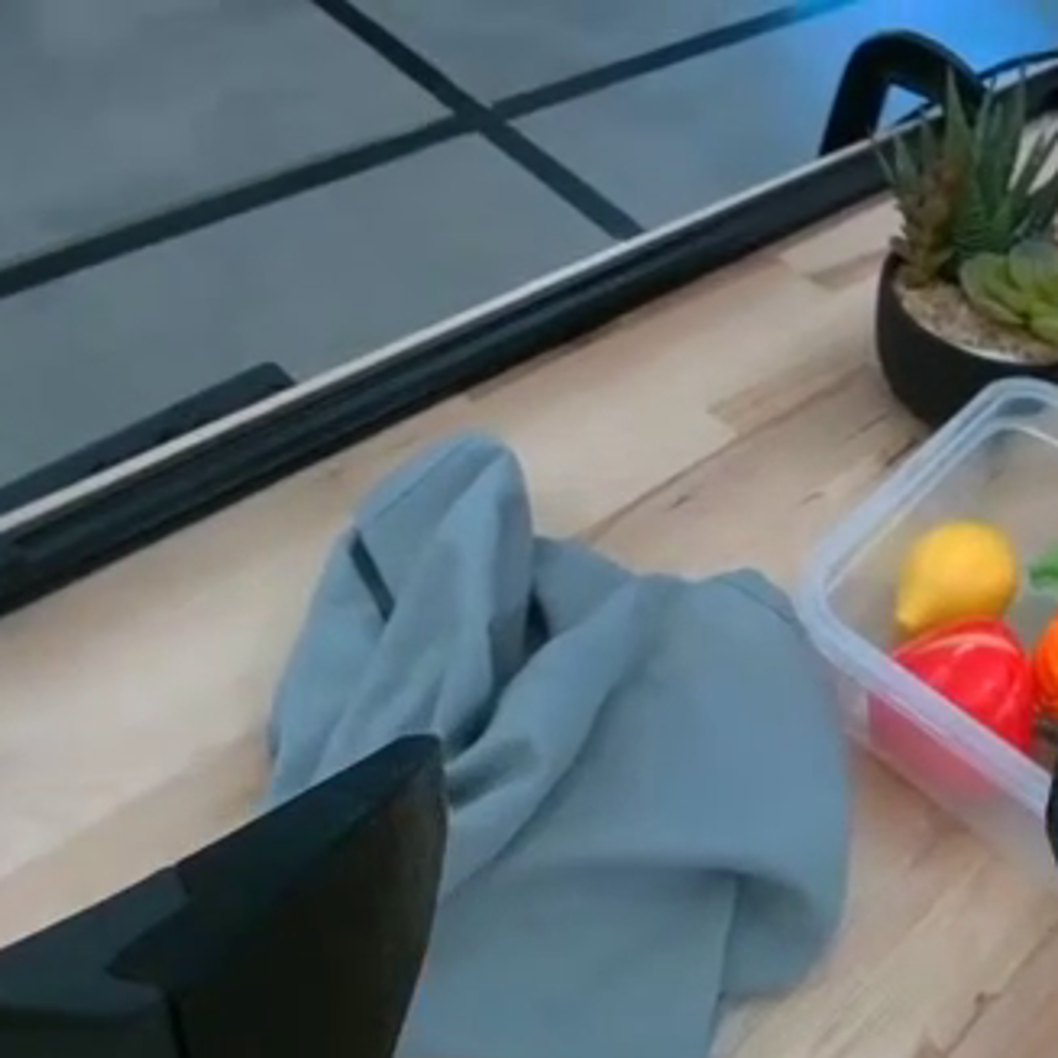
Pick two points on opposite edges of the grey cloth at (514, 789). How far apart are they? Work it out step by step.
True span ~ 19.3 cm
Endpoints: (287, 674), (824, 946)
Span in pixels = sqrt((824 - 287)**2 + (946 - 674)**2) = 602 px
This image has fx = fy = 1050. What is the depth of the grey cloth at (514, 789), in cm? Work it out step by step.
Distance = focal length * true span / span in pixels = 1050 * 19.3 / 602 = 33.7 cm
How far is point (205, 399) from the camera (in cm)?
80.9
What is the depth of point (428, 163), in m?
2.033
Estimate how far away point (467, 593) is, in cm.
31.5
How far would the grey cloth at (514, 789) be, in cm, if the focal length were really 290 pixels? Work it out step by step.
Distance = focal length * true span / span in pixels = 290 * 19.3 / 602 = 9.3 cm
